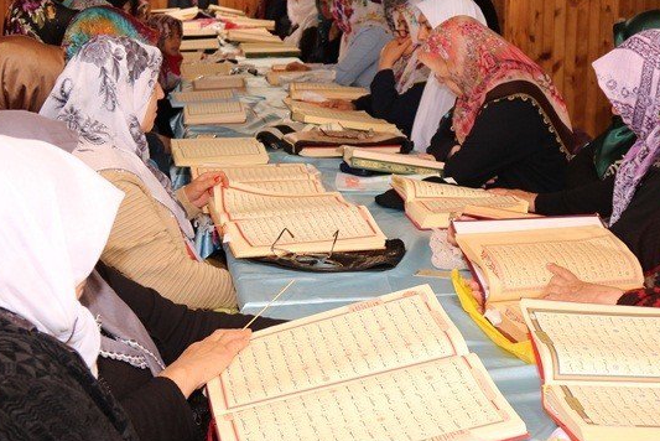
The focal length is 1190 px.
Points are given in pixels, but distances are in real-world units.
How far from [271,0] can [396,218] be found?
327 inches

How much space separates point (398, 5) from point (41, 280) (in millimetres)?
5195

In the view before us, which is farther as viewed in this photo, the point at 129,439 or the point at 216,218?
the point at 216,218

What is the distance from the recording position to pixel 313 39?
26.9 ft

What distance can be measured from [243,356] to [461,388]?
45cm

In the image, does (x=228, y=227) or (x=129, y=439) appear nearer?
(x=129, y=439)

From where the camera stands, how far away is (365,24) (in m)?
6.50

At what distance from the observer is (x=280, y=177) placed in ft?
12.1

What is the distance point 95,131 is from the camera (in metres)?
3.51

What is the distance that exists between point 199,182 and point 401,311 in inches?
67.5

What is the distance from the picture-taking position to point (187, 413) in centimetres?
209

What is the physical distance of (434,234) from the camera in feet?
9.60

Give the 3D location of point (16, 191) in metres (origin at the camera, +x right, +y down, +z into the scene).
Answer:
(-0.39, -0.04, 1.54)

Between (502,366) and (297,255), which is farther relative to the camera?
(297,255)

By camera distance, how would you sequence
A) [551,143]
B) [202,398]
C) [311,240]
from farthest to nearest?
[551,143]
[311,240]
[202,398]

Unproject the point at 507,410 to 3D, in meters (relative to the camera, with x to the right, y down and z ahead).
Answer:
(0.26, 0.28, 1.70)

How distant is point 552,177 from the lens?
4120 millimetres

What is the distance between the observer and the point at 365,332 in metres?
2.02

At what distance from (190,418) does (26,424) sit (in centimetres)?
71

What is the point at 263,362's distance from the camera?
202 cm

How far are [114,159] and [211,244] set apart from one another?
664 mm

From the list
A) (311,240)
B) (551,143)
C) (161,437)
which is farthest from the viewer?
(551,143)

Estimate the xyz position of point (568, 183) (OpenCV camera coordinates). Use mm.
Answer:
(822, -127, 4037)
